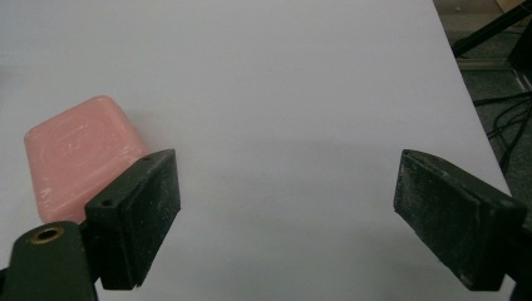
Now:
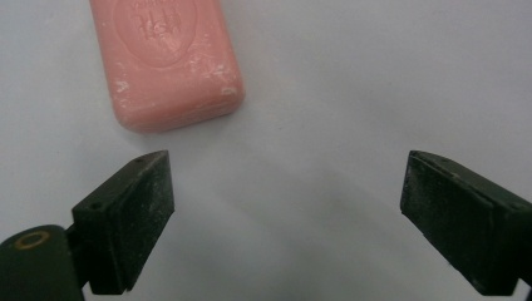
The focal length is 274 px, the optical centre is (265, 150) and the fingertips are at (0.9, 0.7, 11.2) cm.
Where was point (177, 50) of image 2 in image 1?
[91, 152]
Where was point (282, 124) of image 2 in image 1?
[205, 183]
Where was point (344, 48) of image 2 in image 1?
[238, 117]
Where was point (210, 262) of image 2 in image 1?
out of view
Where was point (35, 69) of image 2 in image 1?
out of view
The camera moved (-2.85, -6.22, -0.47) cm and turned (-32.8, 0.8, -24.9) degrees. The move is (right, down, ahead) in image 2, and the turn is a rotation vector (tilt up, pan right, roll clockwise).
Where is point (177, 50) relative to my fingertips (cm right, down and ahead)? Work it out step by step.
Same point in image 1: (91, 152)
Lens distortion: small
Without the rotation = (91, 152) rotated by (32.8, -0.8, 24.9) degrees = (95, -127)
Parallax in y = -127 - 50 = -177 px
Pixels from centre = -127 - 150 = -277 px
Depth = (focal length × move down - pixels from centre × move ahead) / parallax = (274 × (-6.22) - (-277) × (-0.47)) / (-177) = (-1704.28 - 130.19) / (-177) = -1834.47 / (-177) = 10.4 cm
Right of the camera = (x - centre x) × depth / focal length = (177 - 265) × 10.4 / 274 = -3.3 cm
Down from the camera = (y - centre y) × depth / focal length = (50 - 150) × 10.4 / 274 = -3.8 cm
Offset = (right, down, depth) - fingertips = (-3.3, -3.8, 10.4) - (0.9, 0.7, 11.2) = (-4.2, -4.5, -0.8) cm
Would closing now pinch that exact spot? no
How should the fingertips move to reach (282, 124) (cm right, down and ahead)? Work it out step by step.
Same point in image 1: (205, 183)
Lens distortion: small
Without the rotation = (205, 183) rotated by (32.8, -0.8, 24.9) degrees = (221, -13)
Parallax in y = -13 - 124 = -137 px
Pixels from centre = -13 - 150 = -163 px
Depth = (focal length × move down - pixels from centre × move ahead) / parallax = (274 × (-6.22) - (-163) × (-0.47)) / (-137) = (-1704.28 - 76.61) / (-137) = -1780.89 / (-137) = 13.0 cm
Right of the camera = (x - centre x) × depth / focal length = (282 - 265) × 13.0 / 274 = 0.8 cm
Down from the camera = (y - centre y) × depth / focal length = (124 - 150) × 13.0 / 274 = -1.2 cm
Offset = (right, down, depth) - fingertips = (0.8, -1.2, 13.0) - (0.9, 0.7, 11.2) = (-0.1, -1.9, 1.8) cm
Would closing now pinch that exact spot? no
